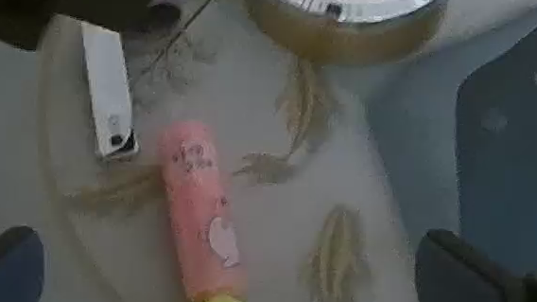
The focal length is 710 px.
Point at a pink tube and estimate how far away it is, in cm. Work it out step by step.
Location: (203, 222)
Edges: (172, 230), (229, 218)
Span in pixels = sqrt((229 - 172)^2 + (230 - 218)^2) = 58 px
Actual span: about 1.6 cm
Depth = focal length * actual span / span in pixels = 710 * 1.6 / 58 = 19.6 cm
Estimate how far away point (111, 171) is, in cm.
21.2
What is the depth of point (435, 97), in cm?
22.4
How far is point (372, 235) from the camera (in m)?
0.195
